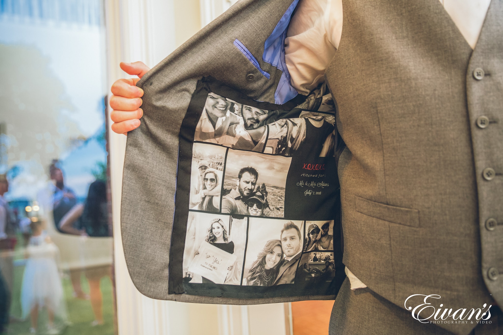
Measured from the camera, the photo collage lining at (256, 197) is 464 millimeters away.
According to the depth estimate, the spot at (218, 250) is 450 millimeters from the camera.
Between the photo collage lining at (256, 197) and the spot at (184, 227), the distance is 113 millimeters.
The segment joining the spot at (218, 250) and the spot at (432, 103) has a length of 333 millimeters.
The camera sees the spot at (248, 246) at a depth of 460 millimeters.
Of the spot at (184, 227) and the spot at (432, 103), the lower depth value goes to the spot at (432, 103).
